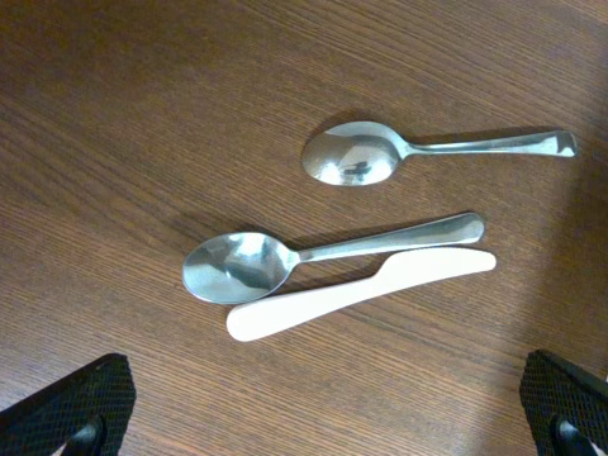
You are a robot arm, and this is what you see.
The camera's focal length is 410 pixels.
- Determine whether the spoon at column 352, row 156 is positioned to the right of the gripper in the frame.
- Yep.
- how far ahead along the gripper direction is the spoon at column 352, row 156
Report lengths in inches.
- ~7.4 inches.
